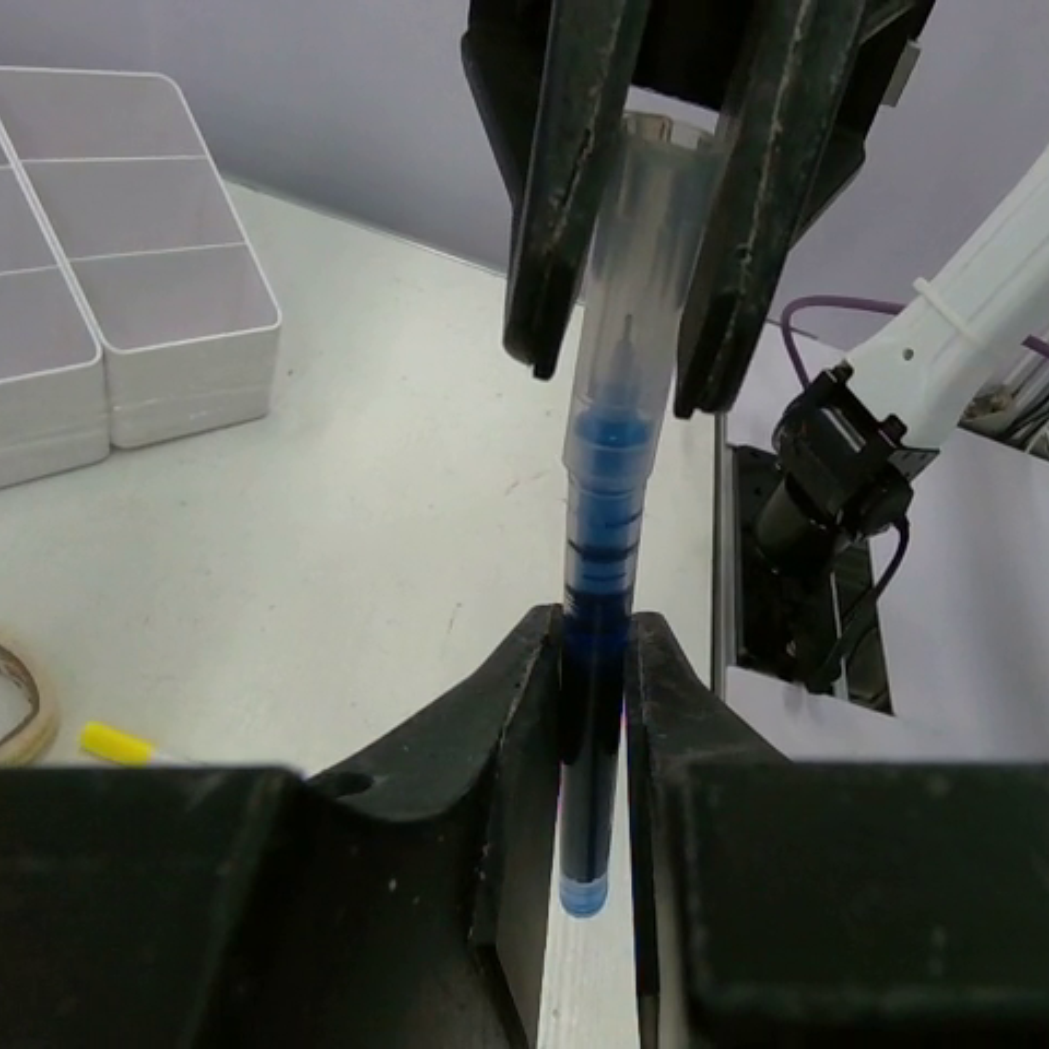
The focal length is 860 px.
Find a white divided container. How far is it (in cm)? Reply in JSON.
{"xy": [108, 147], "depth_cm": 46.7}
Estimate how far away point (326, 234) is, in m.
0.66
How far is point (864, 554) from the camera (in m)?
0.64
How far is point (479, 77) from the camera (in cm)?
11.8
